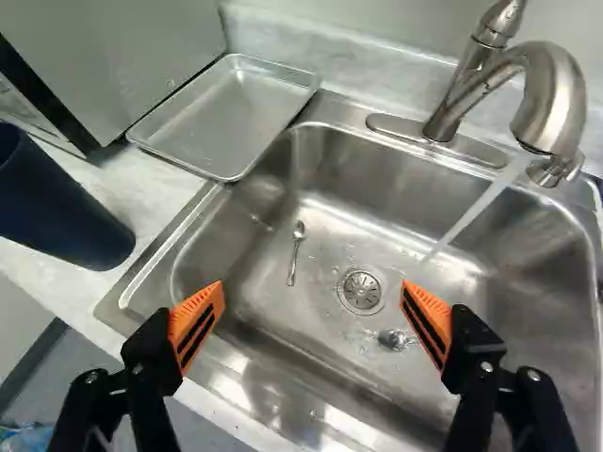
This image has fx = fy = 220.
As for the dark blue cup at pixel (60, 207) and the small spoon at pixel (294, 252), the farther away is the small spoon.
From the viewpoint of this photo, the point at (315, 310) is 19 inches away.
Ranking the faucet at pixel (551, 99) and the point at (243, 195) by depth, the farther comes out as the point at (243, 195).
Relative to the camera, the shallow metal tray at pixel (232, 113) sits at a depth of 17 inches.
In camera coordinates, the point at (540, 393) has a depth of 4 inches.
